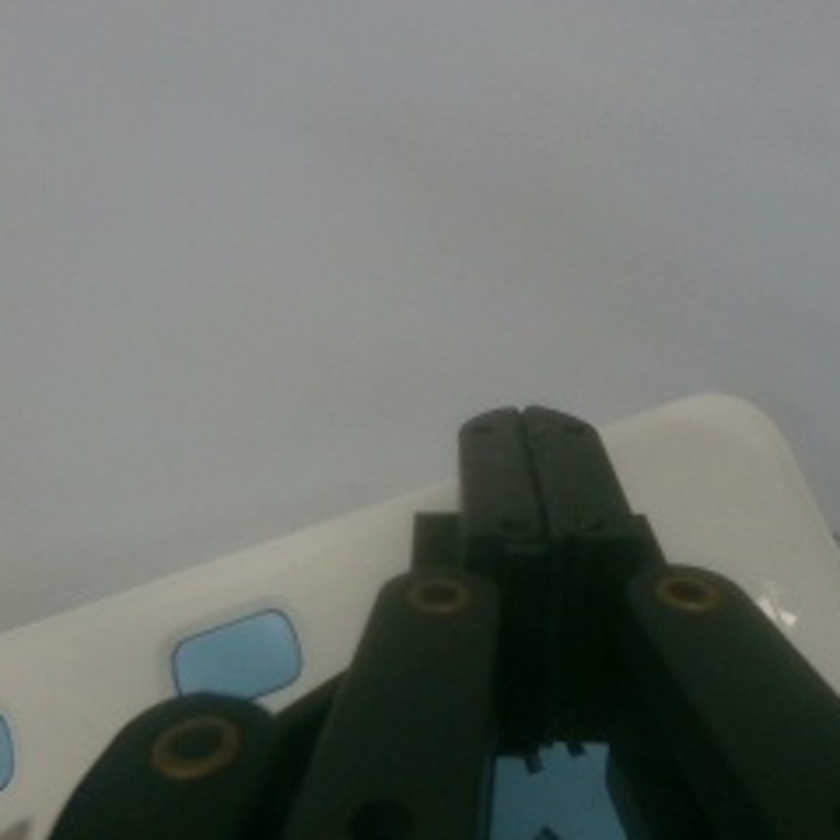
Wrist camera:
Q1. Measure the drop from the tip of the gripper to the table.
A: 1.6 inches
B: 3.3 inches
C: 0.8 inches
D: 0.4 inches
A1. A

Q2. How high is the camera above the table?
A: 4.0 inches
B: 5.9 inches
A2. B

